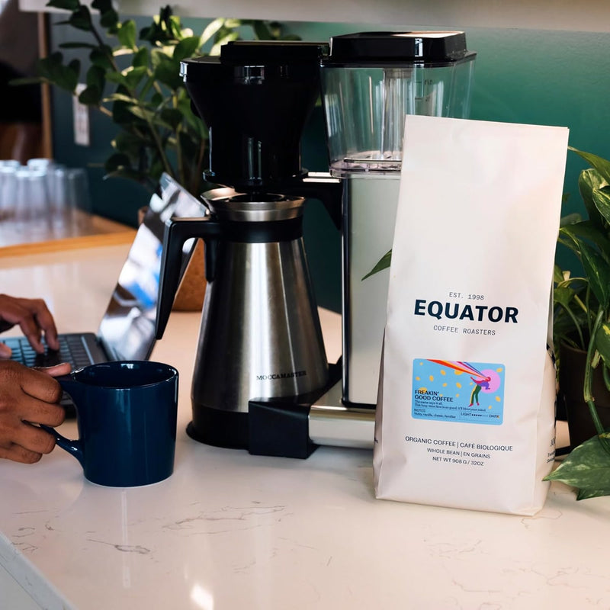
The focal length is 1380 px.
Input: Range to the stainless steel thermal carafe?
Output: 1.26 metres
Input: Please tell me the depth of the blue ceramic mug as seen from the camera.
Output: 1.18 metres
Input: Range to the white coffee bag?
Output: 1.10 metres
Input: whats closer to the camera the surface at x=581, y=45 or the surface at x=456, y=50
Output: the surface at x=456, y=50
